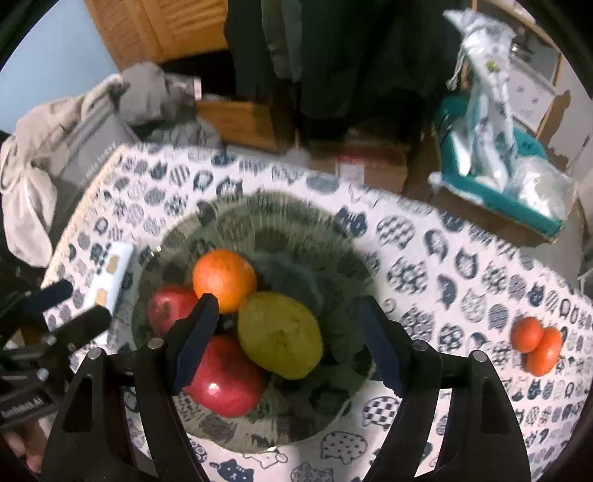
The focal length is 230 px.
point column 317, row 98–point column 353, row 129 distance (millimetres): 341
distance camera to point column 317, row 98 (millimetres): 373
point column 258, row 76 observed depth (millimetres): 411
further back: point column 353, row 129 or point column 382, row 173: point column 353, row 129
point column 180, row 94 distance from point column 258, row 76 (millimetres): 349
front-most of point column 180, row 94, point column 176, row 346: point column 176, row 346
distance camera to point column 252, row 185 (millimetres): 279
